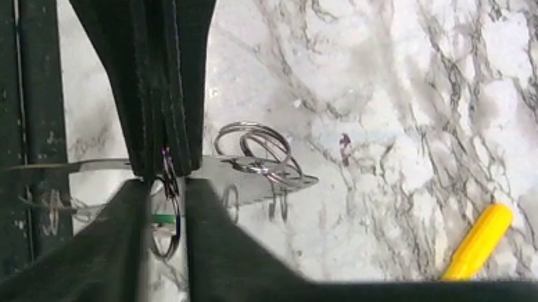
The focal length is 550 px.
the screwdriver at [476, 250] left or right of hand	right
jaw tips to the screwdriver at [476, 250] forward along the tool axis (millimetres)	98
